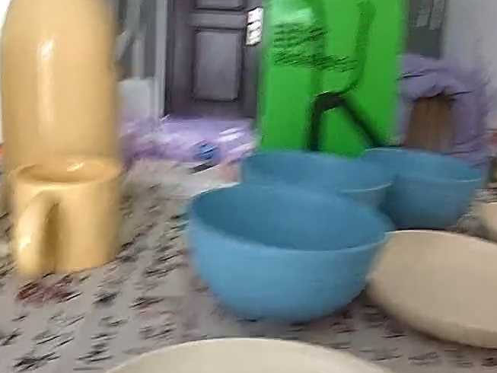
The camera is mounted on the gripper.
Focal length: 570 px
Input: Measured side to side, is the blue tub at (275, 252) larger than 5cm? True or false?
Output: true
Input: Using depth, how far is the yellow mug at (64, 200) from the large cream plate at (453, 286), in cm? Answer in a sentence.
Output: The straight-line distance between the yellow mug at (64, 200) and the large cream plate at (453, 286) is 35cm.
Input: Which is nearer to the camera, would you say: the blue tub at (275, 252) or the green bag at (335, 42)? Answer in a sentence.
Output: When the blue tub at (275, 252) and the green bag at (335, 42) are compared by distance to the camera, the closer is the blue tub.
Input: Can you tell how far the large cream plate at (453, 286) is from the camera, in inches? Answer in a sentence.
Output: Seen from the camera, the large cream plate at (453, 286) lies at a depth of 18in.
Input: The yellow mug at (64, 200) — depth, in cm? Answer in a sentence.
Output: The yellow mug at (64, 200) lies at roughly 45cm from the camera.
